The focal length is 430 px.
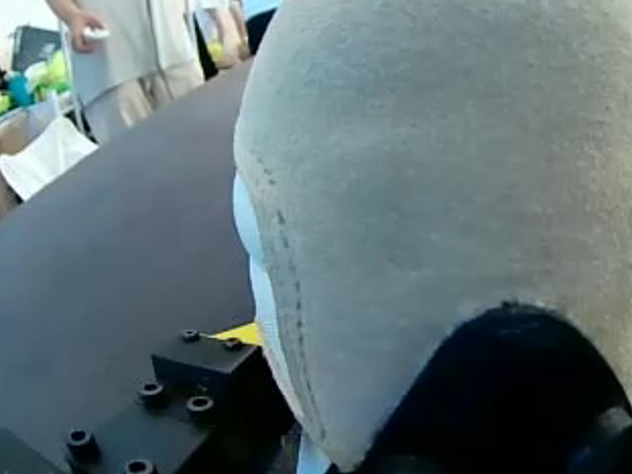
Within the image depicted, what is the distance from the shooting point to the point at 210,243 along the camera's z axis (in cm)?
22.8

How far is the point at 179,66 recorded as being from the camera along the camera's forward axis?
44.31 inches

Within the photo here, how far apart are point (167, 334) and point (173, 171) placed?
191 millimetres

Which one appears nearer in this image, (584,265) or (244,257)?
(584,265)

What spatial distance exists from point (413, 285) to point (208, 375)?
4.8 centimetres

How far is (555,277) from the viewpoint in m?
0.052

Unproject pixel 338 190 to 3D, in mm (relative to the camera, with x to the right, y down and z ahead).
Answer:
(3, -6, 58)

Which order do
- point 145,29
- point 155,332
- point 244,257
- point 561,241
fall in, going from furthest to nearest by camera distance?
point 145,29 > point 244,257 > point 155,332 > point 561,241

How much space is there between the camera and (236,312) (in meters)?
0.176

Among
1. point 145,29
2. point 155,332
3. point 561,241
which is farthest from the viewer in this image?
point 145,29

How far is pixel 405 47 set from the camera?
1.99 inches

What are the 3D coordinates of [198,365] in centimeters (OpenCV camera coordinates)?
(-2.5, 2.6, 8.2)

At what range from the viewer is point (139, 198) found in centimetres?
30.2

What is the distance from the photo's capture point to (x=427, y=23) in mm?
49

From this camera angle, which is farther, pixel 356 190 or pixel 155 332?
pixel 155 332

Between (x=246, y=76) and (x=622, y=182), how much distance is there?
0.670 meters

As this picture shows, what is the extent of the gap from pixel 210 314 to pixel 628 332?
0.156 m

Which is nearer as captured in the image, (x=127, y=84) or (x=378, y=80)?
(x=378, y=80)

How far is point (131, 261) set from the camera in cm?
22.8

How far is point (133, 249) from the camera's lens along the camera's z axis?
0.788 ft

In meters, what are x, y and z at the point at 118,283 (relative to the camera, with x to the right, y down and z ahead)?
(-0.108, 0.028, 0.212)

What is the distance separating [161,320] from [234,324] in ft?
0.124

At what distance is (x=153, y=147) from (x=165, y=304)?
26.4 centimetres
